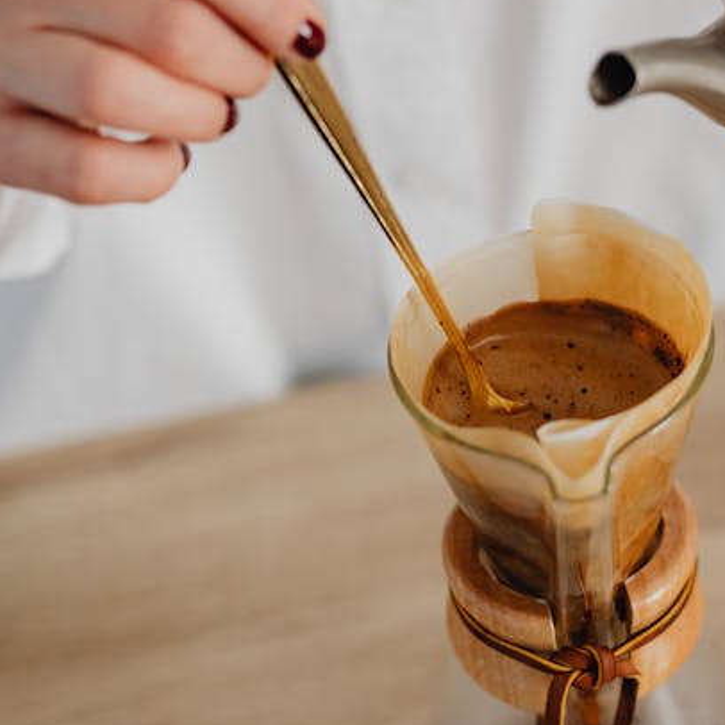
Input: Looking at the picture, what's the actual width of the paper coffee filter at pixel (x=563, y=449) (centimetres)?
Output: Roughly 10.5 centimetres.
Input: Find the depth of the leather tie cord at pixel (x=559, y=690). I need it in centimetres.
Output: Looks like 77.3 centimetres.
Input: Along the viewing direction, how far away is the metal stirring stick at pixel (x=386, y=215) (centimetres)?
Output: 75.2 centimetres, roughly.
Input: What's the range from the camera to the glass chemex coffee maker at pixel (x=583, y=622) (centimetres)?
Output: The depth is 77.5 centimetres.
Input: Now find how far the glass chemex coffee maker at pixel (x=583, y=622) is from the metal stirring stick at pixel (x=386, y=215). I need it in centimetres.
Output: Roughly 12.5 centimetres in a straight line.
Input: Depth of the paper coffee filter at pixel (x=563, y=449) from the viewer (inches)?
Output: That's 28.7 inches.
